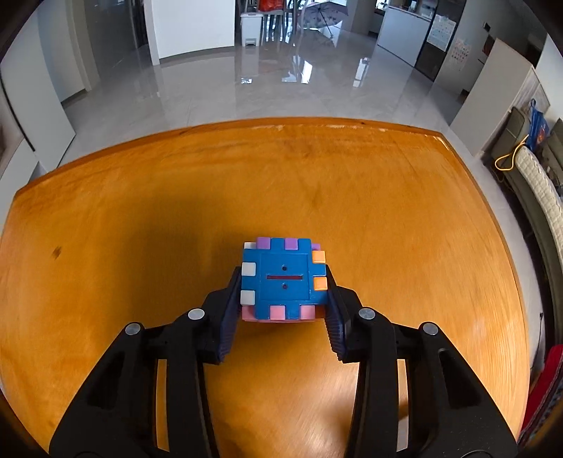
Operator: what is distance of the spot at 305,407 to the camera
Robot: 9.4 cm
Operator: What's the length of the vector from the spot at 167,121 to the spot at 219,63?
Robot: 89.5 cm
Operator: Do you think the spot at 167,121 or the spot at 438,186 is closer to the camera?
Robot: The spot at 438,186
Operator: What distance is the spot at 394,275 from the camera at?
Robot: 14.1 cm
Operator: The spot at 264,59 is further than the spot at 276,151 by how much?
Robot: 125.3 cm
